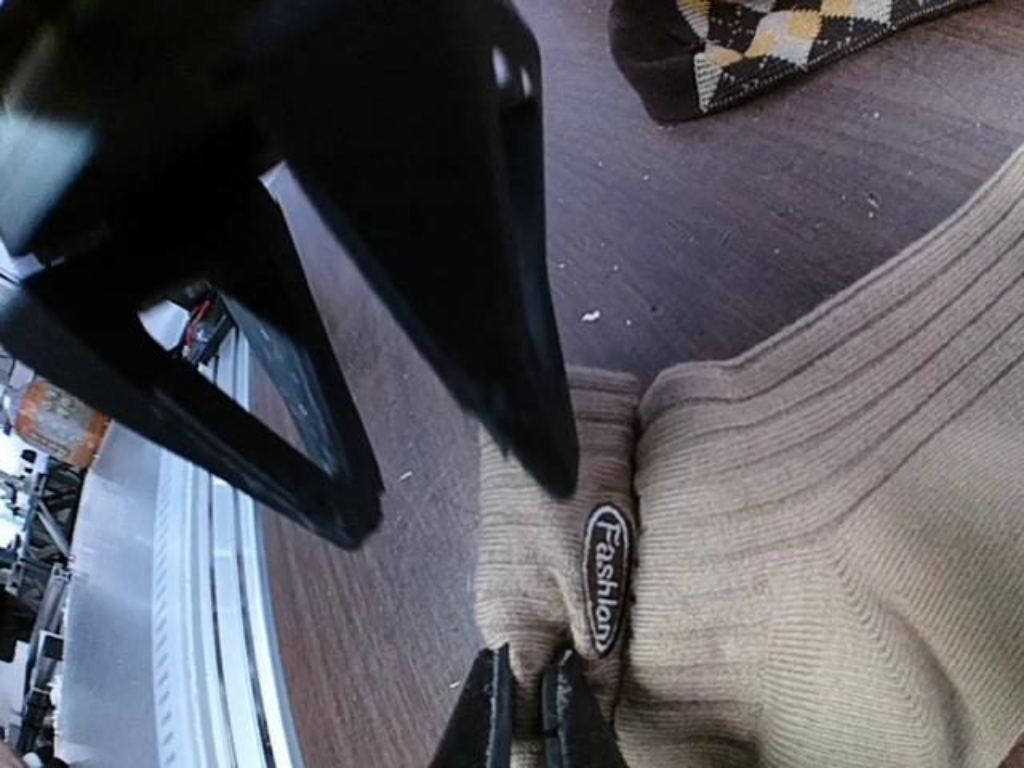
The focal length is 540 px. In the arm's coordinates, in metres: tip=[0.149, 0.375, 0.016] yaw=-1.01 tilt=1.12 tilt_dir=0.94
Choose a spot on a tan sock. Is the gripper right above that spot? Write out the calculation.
Tan sock: at (532, 572)
Where the gripper would land: (562, 672)
Error right in the image ≈ 0.008 m (as if seen from straight overhead; perspective puts the point's pixel left of the landing spot)
Error up in the image ≈ 0.018 m
Image right, in the arm's axes = (cos(yaw), sin(yaw)) = (cos(-1.01), sin(-1.01)) = (0.532, -0.847)
Image up, in the arm's axes = (-sin(yaw), cos(yaw)) = (0.847, 0.532)
Move = error right × image right + error up × image up = 0.008 × (0.532, -0.847) + 0.018 × (0.847, 0.532) = (0.020, 0.003) m
New position = tip + move = (0.149, 0.375) + (0.020, 0.003) = (0.169, 0.378) m
Length of the move = √(0.020² + 0.003²) = 0.02022 m
Lined up (within 0.02 m)? 0.02022 ≥ 0.02, so no
